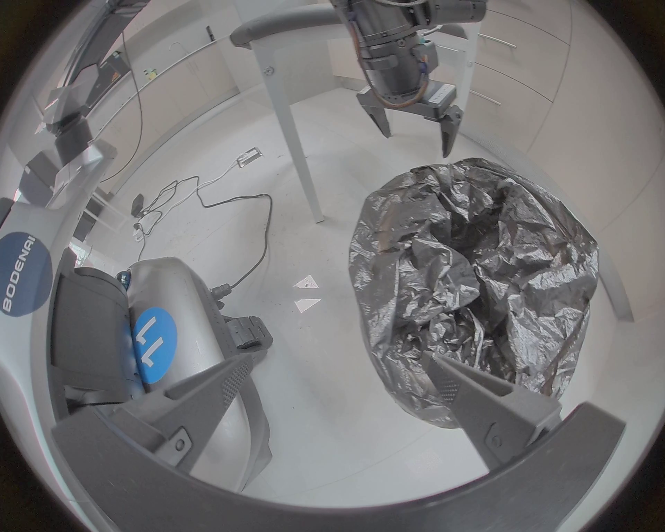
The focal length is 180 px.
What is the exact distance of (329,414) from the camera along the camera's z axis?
1.015 feet

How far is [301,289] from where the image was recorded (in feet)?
1.396

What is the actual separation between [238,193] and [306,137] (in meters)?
0.399

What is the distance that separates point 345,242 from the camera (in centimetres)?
45.6

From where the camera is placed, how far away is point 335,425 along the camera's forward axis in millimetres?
299

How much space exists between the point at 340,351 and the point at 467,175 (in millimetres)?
379

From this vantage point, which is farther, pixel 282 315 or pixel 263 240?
pixel 263 240

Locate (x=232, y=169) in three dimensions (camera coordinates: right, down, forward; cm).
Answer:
(-46.8, -45.2, 70.9)

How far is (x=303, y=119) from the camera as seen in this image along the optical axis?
0.800 metres

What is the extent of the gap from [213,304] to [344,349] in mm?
268

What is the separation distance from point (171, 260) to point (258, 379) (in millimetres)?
316

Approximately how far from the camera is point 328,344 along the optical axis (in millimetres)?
367

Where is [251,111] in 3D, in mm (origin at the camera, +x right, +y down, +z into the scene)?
(-624, -1199, 1049)

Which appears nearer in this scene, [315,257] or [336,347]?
[336,347]

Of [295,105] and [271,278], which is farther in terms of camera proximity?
[295,105]

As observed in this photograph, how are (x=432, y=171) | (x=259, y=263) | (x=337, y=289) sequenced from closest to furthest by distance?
(x=432, y=171), (x=337, y=289), (x=259, y=263)

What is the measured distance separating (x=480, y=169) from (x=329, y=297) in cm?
36.4

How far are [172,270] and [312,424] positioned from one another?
403 millimetres

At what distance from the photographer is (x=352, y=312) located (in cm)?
38.6

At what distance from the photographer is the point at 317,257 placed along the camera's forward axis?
45.2 centimetres

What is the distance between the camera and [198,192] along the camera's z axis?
69.5 cm

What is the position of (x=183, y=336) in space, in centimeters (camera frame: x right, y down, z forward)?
(-18.7, 8.9, 17.5)

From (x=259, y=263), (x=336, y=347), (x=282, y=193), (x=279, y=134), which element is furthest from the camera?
(x=279, y=134)
